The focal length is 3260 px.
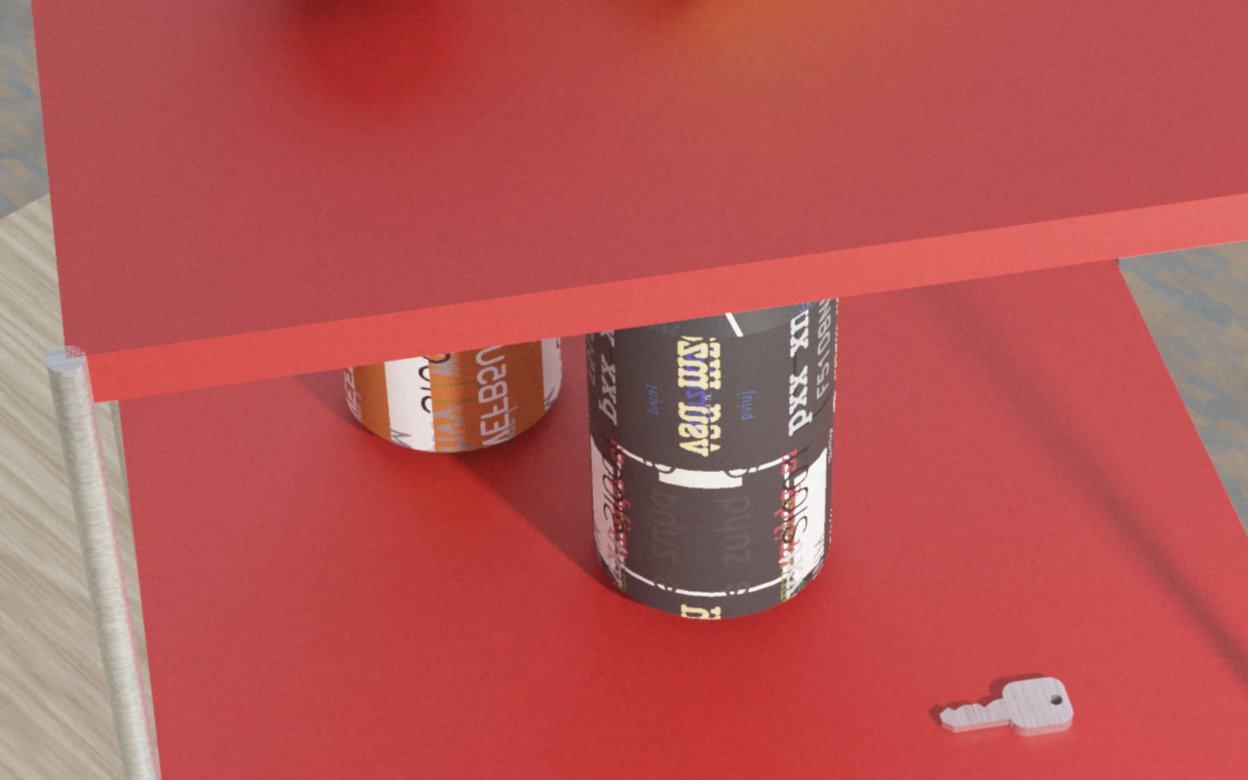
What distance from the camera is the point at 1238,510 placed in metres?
2.358

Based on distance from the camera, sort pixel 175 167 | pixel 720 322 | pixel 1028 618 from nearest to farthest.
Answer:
pixel 175 167 → pixel 720 322 → pixel 1028 618

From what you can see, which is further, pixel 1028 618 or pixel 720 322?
pixel 1028 618

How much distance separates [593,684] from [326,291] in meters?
0.282

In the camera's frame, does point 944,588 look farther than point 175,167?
Yes

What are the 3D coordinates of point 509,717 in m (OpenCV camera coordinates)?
(-0.034, 0.097, 0.962)

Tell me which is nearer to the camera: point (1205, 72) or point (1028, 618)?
point (1205, 72)

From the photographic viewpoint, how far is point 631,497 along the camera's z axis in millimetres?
960

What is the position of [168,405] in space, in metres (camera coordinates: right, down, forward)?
(-0.149, 0.005, 1.067)

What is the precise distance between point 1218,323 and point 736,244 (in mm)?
1838

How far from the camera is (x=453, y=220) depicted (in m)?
0.734

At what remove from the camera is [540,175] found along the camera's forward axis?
0.745m

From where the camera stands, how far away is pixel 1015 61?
774 mm

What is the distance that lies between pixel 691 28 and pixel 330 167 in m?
0.099

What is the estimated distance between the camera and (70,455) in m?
0.715

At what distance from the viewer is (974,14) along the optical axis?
78.9 centimetres

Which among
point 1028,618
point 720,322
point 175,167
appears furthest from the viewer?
point 1028,618

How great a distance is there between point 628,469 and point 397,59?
0.209 metres

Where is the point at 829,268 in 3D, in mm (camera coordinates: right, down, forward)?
(46, -27, 726)

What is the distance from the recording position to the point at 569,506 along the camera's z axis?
3.371 ft

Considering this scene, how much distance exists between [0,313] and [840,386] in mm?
576

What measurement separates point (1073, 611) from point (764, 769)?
0.114 metres

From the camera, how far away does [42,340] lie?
1.499 metres
